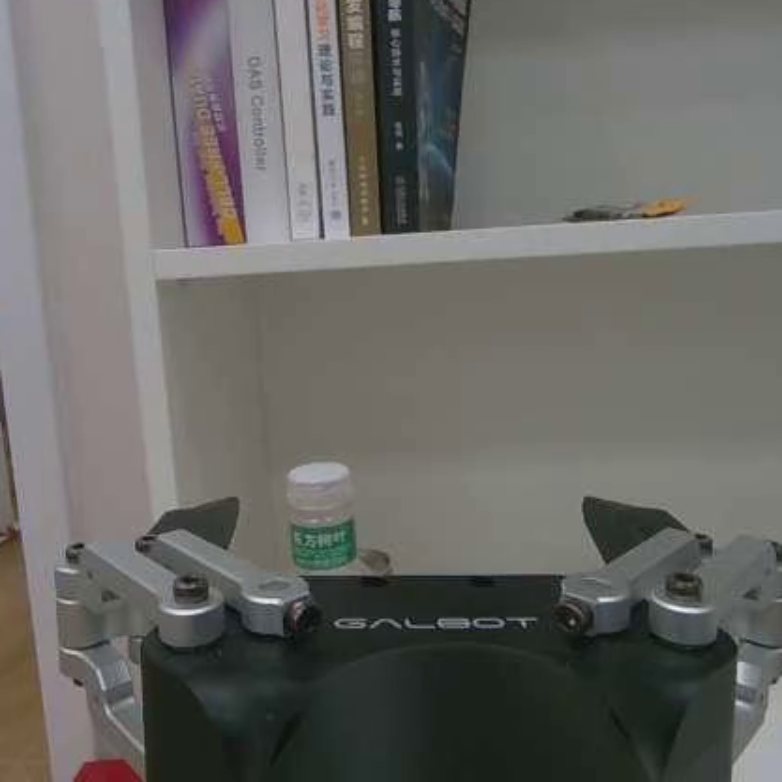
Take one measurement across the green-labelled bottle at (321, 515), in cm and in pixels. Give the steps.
Physical span ~ 3.8 cm
Edges: (290, 519), (351, 513)
Apparent span = sqrt((351 - 290)**2 + (519 - 513)**2) = 61 px
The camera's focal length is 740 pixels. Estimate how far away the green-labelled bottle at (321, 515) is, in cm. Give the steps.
Distance from the camera = focal length * physical span / apparent span = 740 * 3.8 / 61 = 46.1 cm
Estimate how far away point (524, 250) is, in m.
0.43
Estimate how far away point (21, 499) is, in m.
0.74
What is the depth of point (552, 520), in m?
0.69
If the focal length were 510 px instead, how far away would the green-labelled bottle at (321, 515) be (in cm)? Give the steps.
Distance from the camera = focal length * physical span / apparent span = 510 * 3.8 / 61 = 31.8 cm
